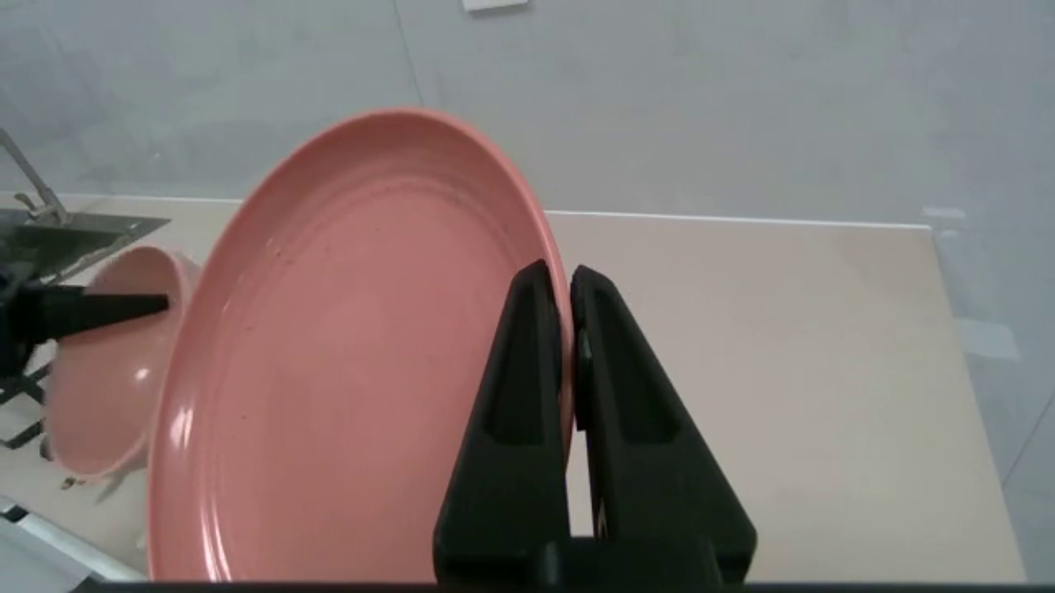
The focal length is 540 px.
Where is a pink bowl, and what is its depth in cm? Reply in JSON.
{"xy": [111, 359], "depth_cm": 36.7}
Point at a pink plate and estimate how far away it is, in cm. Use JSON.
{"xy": [379, 241], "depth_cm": 17.0}
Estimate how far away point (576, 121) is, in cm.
67.7
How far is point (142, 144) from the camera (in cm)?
111.6
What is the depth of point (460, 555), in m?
0.06
